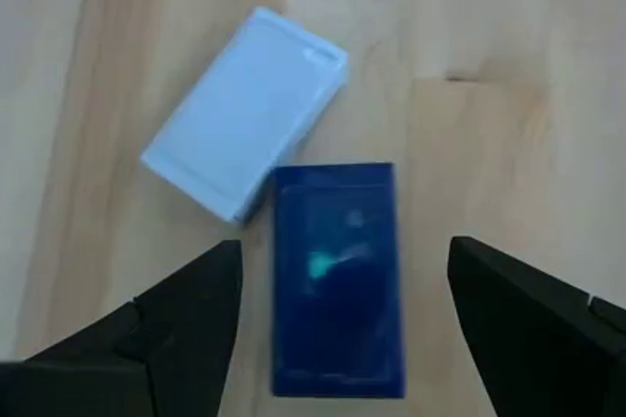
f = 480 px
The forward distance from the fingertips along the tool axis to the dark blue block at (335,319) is 0.3 in.
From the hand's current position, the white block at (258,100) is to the left.
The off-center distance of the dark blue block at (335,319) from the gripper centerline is 0.2 in left.
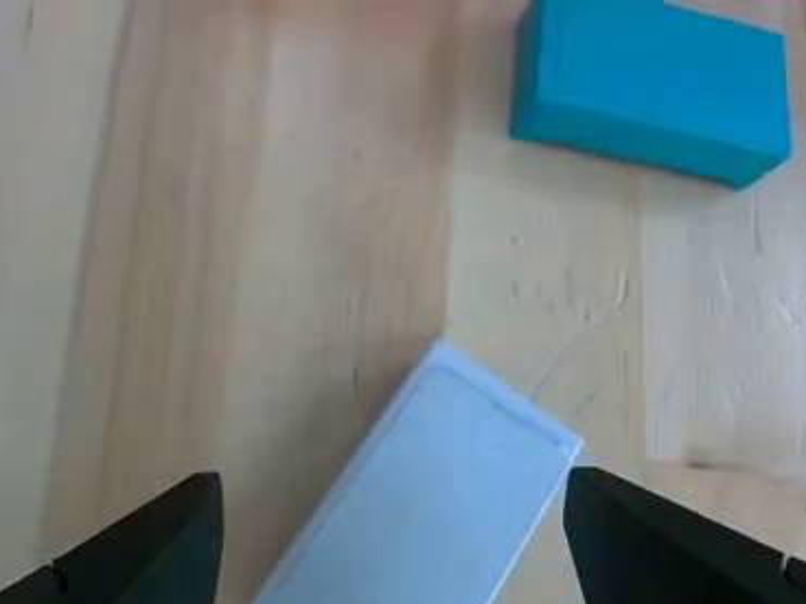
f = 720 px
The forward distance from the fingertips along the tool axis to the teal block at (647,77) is 3.0 in.
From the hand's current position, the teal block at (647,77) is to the right.
